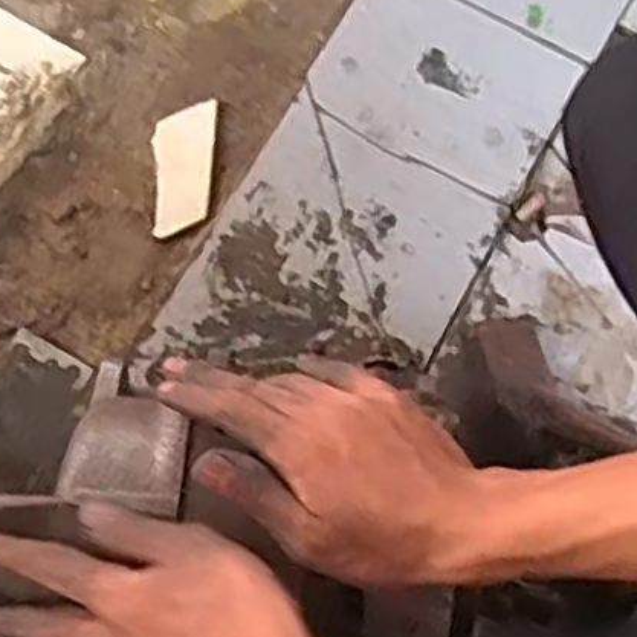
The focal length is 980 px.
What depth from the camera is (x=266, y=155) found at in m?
0.75

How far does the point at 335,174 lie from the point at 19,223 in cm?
24.7

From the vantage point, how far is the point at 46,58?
2.569 ft

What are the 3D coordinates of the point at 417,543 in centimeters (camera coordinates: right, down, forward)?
(4.2, 9.6, 42.3)

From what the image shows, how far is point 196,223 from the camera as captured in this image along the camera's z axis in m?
0.74

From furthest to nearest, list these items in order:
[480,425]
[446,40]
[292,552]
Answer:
1. [446,40]
2. [480,425]
3. [292,552]

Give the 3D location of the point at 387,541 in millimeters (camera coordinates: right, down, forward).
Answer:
(29, 96, 424)

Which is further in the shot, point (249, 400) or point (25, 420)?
point (25, 420)

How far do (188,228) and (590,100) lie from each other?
372 millimetres

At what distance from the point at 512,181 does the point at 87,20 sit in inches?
14.56

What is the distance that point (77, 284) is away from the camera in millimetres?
735

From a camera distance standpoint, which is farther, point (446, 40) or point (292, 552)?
point (446, 40)

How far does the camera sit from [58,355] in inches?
27.67

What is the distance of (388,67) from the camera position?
2.534 feet

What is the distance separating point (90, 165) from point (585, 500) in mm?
506

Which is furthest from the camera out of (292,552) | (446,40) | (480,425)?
(446,40)

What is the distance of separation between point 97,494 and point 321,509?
4.53 inches

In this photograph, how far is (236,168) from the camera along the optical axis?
750 millimetres

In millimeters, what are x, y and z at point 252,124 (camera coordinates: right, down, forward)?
(-52, -153, 764)

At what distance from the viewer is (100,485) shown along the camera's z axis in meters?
0.47

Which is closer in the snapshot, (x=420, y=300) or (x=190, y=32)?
(x=420, y=300)

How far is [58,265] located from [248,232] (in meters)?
0.15

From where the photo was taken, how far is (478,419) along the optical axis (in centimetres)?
69.2
